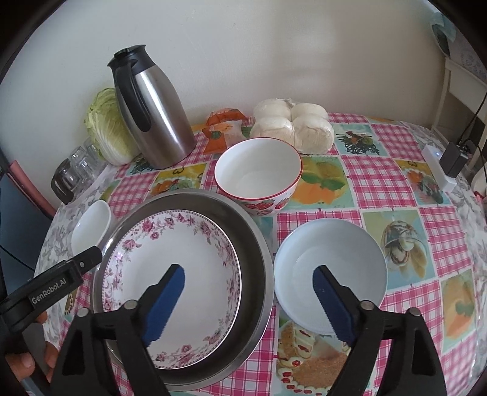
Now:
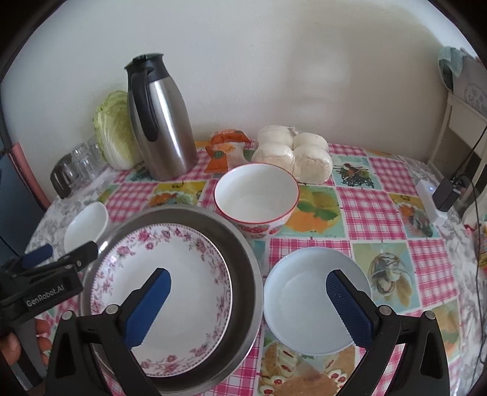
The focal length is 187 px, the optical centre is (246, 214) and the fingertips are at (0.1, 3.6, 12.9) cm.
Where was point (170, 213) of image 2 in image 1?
[171, 200]
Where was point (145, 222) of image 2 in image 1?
[147, 212]
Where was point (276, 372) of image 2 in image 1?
[294, 353]
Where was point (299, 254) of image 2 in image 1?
[308, 227]
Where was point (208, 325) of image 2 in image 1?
[220, 310]
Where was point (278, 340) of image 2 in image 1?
[293, 320]
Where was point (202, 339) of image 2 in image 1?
[215, 325]
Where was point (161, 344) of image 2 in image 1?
[175, 334]
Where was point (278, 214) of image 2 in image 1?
[282, 187]
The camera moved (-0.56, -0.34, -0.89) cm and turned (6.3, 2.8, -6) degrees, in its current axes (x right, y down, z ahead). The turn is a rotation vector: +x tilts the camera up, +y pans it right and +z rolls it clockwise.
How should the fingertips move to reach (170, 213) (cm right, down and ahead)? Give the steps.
In image 1: (171, 200)
Lens distortion: small
With the camera's turn undone = (171, 200) rotated by (-6.3, -2.8, 6) degrees = (161, 212)
Parallax in x = 161 - 170 = -9 px, too small to triangulate
Estimated depth ~ 23.7 cm
Right of the camera ~ -10.3 cm
Down from the camera ~ -0.1 cm
Offset = (right, down, depth) - fingertips = (-10.3, -0.1, 23.7) - (0.1, 3.6, 12.9) = (-10.4, -3.7, 10.8) cm
Would the fingertips close on that exact spot? no
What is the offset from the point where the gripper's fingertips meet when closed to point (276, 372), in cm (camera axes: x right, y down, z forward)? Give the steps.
In image 1: (294, 353)
Lens distortion: too large to triangulate
Estimated depth ~ 15.1 cm
Right of the camera ~ 3.3 cm
Down from the camera ~ 17.5 cm
Offset = (right, down, depth) - fingertips = (3.3, 17.5, 15.1) - (0.1, 3.6, 12.9) = (3.2, 13.9, 2.2) cm
Would the fingertips close on that exact spot? no
